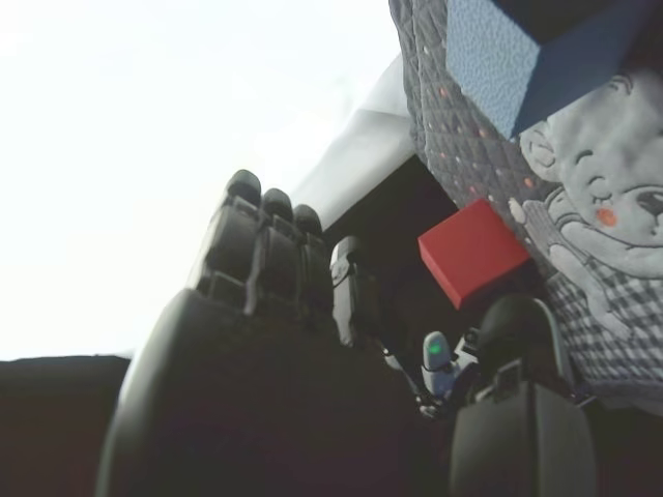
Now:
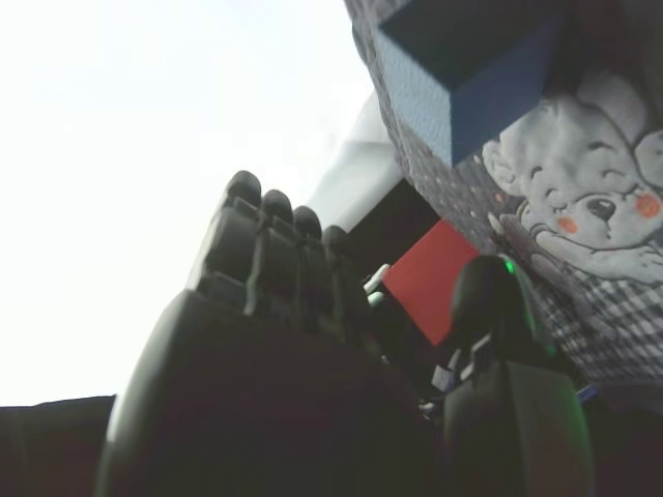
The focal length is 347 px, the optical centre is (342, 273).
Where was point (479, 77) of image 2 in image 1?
[574, 32]
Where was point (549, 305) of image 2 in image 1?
[558, 299]
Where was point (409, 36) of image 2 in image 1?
out of view
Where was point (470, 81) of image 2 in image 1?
[565, 36]
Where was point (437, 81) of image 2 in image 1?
[526, 32]
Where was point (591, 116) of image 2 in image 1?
out of view
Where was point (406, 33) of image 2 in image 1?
out of view
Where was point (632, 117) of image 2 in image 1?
out of view
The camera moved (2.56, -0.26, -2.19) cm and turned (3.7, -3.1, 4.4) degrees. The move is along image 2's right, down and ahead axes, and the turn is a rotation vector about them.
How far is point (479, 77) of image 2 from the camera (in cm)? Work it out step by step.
Match in image 1: (574, 32)
Lens distortion: too large to triangulate
Depth by eye ≈ 14.0 cm
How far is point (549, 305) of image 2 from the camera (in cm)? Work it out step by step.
Match in image 1: (558, 299)
Lens distortion: small
With the camera's turn undone = (558, 299) rotated by (-3.7, 3.1, -4.4) degrees = (589, 305)
Parallax in x = 589 - 549 = 40 px
Pixels from centre = 589 - 342 = 247 px
Depth = (focal length · move right - pixels from centre · move ahead) / parallax = (347 · 2.56 - 247 · (-2.19)) / 40 = (888.32 - (-540.93)) / 40 = 1429.25 / 40 = 35.7 cm
